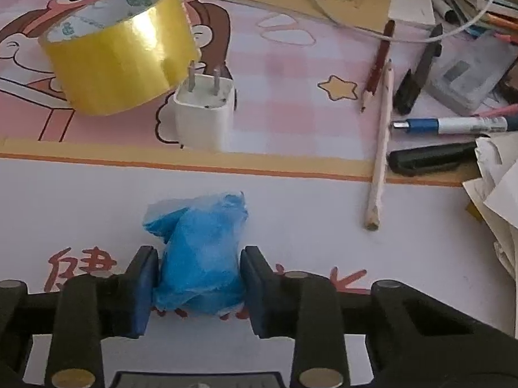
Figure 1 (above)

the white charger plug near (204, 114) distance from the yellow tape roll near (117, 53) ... 5.0 centimetres.
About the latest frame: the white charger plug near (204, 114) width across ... 2.9 centimetres.
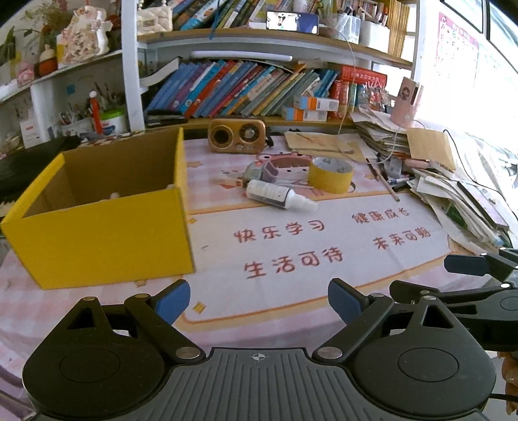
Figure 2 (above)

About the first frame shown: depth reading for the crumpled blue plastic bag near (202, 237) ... 13.5 centimetres.
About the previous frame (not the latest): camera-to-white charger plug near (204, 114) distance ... 20.0 centimetres.
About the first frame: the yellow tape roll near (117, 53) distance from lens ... 19.1 centimetres.
